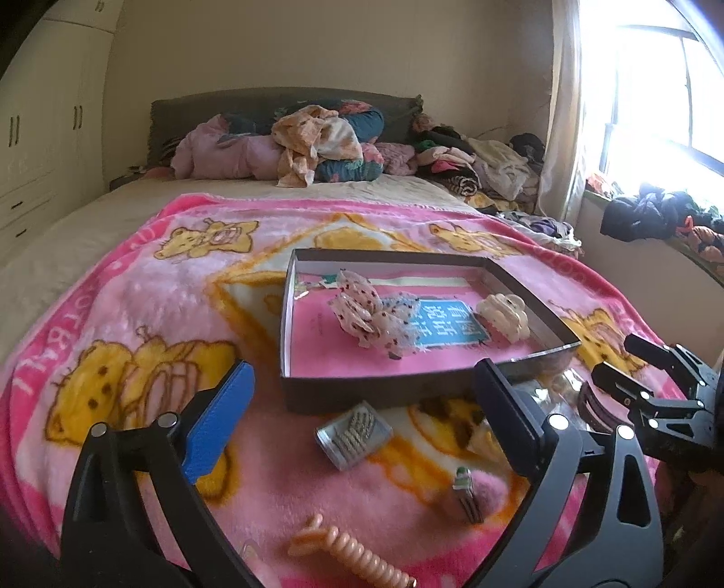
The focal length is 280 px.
range to the spot at (469, 73) = 1.77 m
Distance (the dotted fabric bow @ (367, 315), the small green clip @ (466, 493)) = 0.17 m
camera distance the blanket @ (159, 290) minus the dotted fabric bow @ (367, 315) = 0.04 m
more remote of the dark shallow box @ (371, 392) and the small green clip @ (466, 493) = The dark shallow box
the spot at (450, 405) depth estimate = 0.21 m
closest to lens, the spot at (320, 54) or the spot at (578, 285) = The spot at (578, 285)
